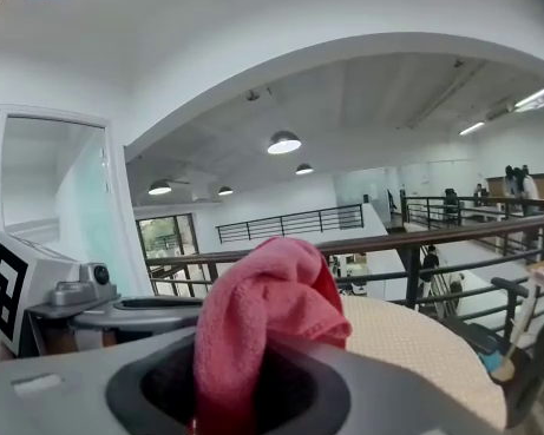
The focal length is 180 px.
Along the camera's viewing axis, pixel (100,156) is 1.24 m out.
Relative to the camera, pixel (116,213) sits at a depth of 1.28 m.
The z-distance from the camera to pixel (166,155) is 4.81 m.
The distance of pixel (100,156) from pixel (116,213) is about 0.64 m.
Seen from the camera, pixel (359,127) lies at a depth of 6.29 m.
